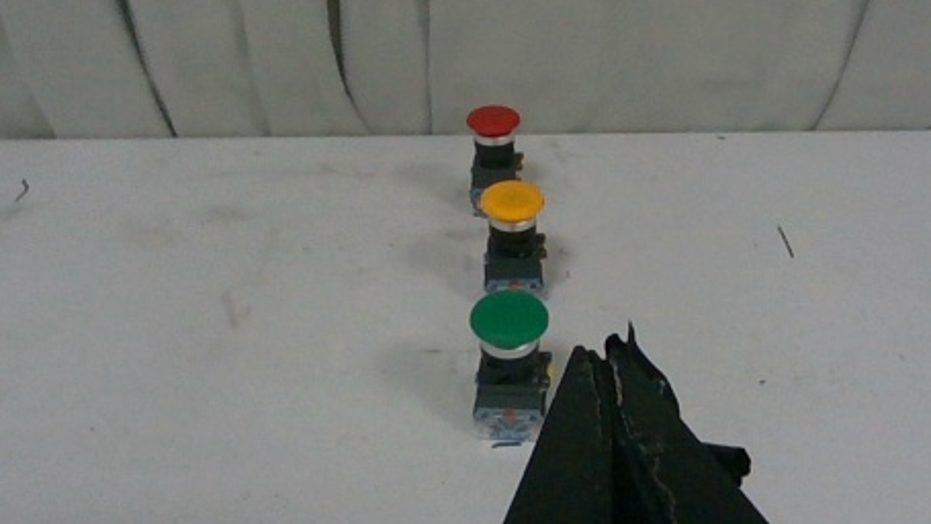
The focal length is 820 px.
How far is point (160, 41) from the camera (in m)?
0.65
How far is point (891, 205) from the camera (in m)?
0.60
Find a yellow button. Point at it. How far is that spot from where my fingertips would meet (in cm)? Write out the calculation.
Where the fingertips would meet: at (565, 362), depth ≈ 10.0 cm
Yellow button: at (510, 201), depth ≈ 47.8 cm
Forward = object depth - fingertip depth = 47.8 - 10.0 = 37.8 cm
Right of the fingertips ≈ -0.2 cm
Down from the fingertips ≈ -1.0 cm
Total distance = √(forward² + right² + down²) = √(37.8² + (-0.2)² + (-1.0)²) = 37.8 cm
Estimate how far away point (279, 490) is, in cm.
39.7
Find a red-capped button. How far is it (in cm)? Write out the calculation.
Pixel: (492, 119)
Edges: (467, 121), (518, 121)
Size in pixels = 518 - 467 = 51 px
Physical size ≈ 3.6 cm
Depth = focal length · physical size / size in pixels = 820 · 3.6 / 51 = 57.9 cm
